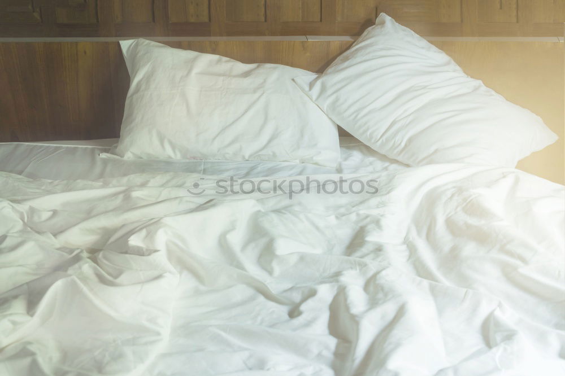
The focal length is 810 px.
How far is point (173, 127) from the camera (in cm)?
215.2
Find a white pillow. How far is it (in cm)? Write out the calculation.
Location: (421, 104)
Edges: (296, 79), (543, 147)
Size in pixels = √((543 - 296)² + (147 - 79)²) = 256 px
True size ≈ 69.0 cm
Depth = focal length × true size / size in pixels = 810 × 69.0 / 256 = 218.3 cm
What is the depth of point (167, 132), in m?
2.150
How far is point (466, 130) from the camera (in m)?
2.081
